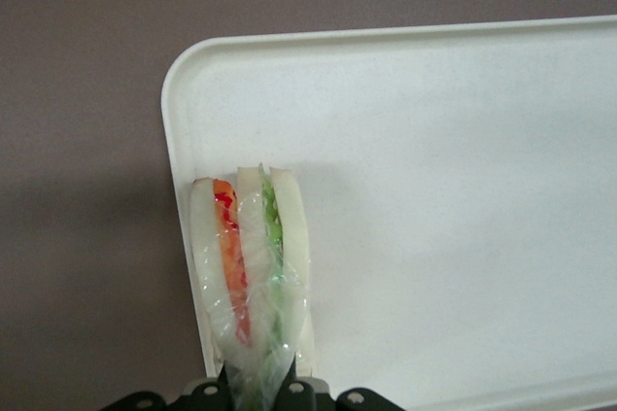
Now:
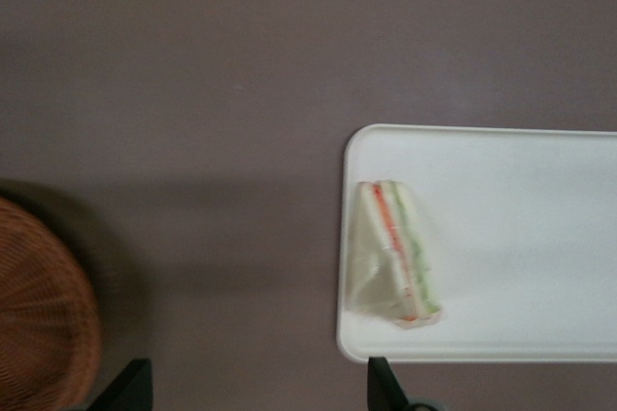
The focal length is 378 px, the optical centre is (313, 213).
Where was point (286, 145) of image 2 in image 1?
[38, 100]
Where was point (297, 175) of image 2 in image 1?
[77, 159]
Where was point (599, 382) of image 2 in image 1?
out of view
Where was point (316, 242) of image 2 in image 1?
[142, 281]
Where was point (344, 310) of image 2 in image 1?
hidden
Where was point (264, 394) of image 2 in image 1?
out of view
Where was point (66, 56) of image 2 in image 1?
out of view
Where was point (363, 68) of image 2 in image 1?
out of view
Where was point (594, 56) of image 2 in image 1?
out of view
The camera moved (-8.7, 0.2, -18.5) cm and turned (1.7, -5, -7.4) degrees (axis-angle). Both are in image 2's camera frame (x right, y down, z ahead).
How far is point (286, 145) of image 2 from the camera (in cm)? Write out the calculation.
Same point in image 1: (38, 100)
Lens distortion: small
Without the rotation = (38, 100) rotated by (-1.7, 5, 7.4) degrees = (102, 88)
Disparity in x = 102 − 286 = -184 px
Pixels from centre = 102 − 313 = -211 px
Depth = (focal length × move right − pixels from centre × move ahead) ÷ disparity = (378 × (-8.7) − (-211) × (-18.5)) ÷ (-184) = (-3288.6 − 3903.5) ÷ (-184) = -7192.1 ÷ (-184) = 39.1 cm
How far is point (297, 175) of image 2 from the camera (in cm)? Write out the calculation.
Same point in image 1: (77, 159)
Lens distortion: small
Without the rotation = (77, 159) rotated by (-1.7, 5, 7.4) degrees = (129, 146)
Disparity in x = 129 − 297 = -168 px
Pixels from centre = 129 − 313 = -184 px
Depth = (focal length × move right − pixels from centre × move ahead) ÷ disparity = (378 × (-8.7) − (-184) × (-18.5)) ÷ (-168) = (-3288.6 − 3404) ÷ (-168) = -6692.6 ÷ (-168) = 39.8 cm
